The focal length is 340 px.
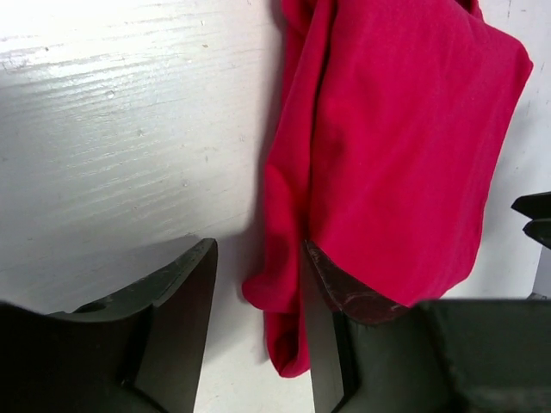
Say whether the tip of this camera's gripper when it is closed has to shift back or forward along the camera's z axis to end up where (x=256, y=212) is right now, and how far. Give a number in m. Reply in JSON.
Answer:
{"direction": "forward", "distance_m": 0.020}

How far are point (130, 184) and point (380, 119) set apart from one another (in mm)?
116

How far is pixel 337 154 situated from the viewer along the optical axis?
0.494 feet

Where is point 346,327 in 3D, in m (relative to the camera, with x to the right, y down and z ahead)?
(0.014, 0.021, 0.061)

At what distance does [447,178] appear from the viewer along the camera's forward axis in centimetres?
23.5

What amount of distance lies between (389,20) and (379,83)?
0.027m

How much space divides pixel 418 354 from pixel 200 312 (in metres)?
0.095

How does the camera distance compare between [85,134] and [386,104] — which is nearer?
[85,134]

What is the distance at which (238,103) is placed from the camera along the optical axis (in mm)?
147

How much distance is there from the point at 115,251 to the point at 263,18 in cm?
11.5

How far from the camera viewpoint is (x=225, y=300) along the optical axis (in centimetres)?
17.2

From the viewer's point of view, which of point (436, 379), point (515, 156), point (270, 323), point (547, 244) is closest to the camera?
point (436, 379)

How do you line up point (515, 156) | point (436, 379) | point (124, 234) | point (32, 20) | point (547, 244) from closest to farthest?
point (436, 379) < point (32, 20) < point (124, 234) < point (547, 244) < point (515, 156)

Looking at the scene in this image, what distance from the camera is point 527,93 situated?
0.353 m

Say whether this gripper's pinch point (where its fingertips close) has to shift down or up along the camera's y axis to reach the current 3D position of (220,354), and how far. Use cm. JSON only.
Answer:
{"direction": "down", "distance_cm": 6.1}

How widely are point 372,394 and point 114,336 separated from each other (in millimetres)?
45

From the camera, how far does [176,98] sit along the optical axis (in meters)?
0.130

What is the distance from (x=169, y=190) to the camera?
13.8 cm

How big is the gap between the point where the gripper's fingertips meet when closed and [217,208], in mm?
26

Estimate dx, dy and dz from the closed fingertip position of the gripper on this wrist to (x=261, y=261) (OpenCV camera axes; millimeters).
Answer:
(1, 11, 30)

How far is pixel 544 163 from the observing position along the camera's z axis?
0.458 meters

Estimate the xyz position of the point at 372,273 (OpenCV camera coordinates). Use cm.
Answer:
(6.0, 3.7, 19.6)

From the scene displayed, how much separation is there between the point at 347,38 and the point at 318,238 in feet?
0.286

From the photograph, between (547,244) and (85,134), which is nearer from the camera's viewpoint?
(85,134)

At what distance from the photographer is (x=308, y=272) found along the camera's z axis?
0.397 ft

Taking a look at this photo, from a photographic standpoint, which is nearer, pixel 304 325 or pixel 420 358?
pixel 420 358

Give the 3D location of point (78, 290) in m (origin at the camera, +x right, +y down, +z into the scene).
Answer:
(-0.072, 0.030, 0.126)
